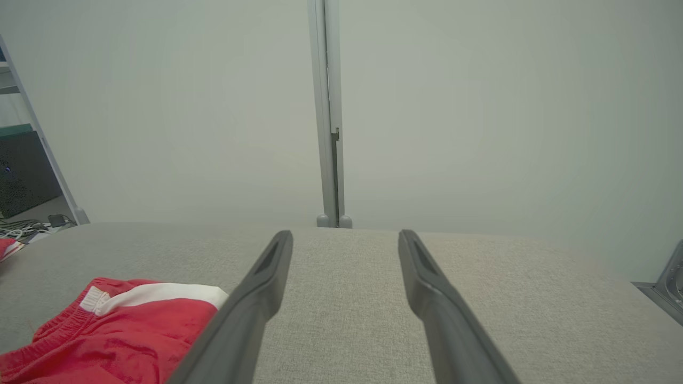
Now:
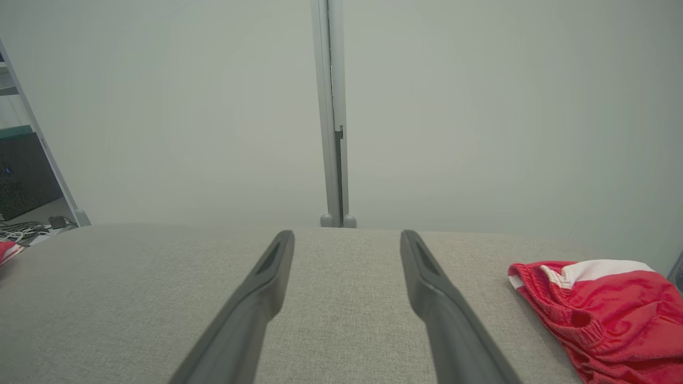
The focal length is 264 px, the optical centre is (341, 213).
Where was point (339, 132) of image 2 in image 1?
[335, 134]
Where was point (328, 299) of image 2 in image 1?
[319, 296]
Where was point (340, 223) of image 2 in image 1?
[336, 223]
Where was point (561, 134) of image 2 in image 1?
[552, 138]
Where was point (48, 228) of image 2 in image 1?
[47, 226]
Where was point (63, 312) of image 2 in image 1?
[63, 306]
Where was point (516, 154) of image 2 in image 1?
[509, 157]
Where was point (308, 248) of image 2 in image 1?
[301, 247]
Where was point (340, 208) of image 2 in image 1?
[336, 209]
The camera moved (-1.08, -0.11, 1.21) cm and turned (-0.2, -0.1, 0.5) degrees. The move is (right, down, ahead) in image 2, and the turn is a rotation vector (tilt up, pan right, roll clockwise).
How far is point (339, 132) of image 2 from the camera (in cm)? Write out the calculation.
Match in image 1: (335, 134)
Lens distortion: small
Corrected for the turn = (335, 134) rotated by (0.2, 0.1, -0.5) degrees = (335, 133)
Parallax in x = 335 - 339 = -4 px, too small to triangulate
Estimated depth ≈ 70.3 cm
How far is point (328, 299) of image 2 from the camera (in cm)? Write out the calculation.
Match in image 1: (319, 296)
Lens distortion: small
Corrected for the turn = (319, 296) rotated by (0.2, 0.1, -0.5) degrees = (320, 295)
Parallax in x = 320 - 328 = -8 px, too small to triangulate
Estimated depth ≈ 30.1 cm
